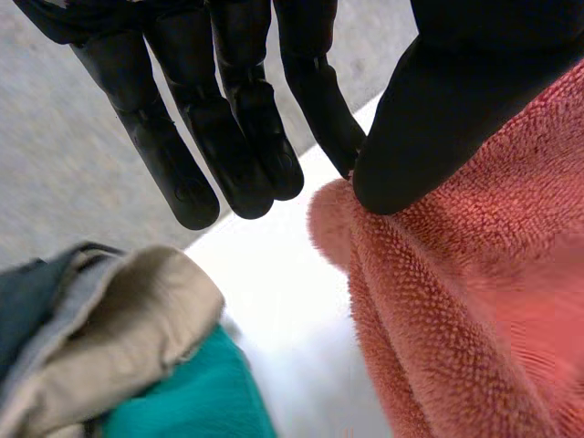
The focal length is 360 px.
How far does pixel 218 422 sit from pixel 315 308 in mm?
118

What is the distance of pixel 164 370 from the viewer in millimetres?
258

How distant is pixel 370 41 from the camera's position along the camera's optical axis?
0.719 meters

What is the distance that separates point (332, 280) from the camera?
32.3 centimetres

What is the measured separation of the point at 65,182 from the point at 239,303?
0.379 meters

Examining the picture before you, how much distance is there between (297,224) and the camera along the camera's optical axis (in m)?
0.458

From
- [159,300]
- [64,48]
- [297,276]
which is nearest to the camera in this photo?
[159,300]

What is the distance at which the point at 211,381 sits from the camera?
0.240 m

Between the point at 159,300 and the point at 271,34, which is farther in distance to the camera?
the point at 271,34

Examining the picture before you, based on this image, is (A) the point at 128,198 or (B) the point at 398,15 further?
(B) the point at 398,15

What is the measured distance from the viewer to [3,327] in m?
0.225

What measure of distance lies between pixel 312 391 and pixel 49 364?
16.2 cm

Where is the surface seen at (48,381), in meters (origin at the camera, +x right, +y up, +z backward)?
(-0.138, -0.091, -0.201)

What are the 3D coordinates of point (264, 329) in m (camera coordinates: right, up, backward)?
(-0.026, -0.096, -0.320)

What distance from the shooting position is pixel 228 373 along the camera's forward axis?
250 millimetres

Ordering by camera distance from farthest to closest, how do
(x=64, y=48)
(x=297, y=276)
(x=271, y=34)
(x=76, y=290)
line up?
(x=271, y=34) > (x=64, y=48) > (x=297, y=276) > (x=76, y=290)

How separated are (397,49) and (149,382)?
76.0 cm

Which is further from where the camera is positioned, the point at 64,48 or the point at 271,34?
the point at 271,34

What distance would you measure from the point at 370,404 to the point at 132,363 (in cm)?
15.9

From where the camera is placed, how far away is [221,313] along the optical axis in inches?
11.75

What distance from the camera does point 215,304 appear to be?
0.295 metres

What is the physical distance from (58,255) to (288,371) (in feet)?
0.649

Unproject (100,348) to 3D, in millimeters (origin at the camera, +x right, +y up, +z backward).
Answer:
(-132, -86, -243)
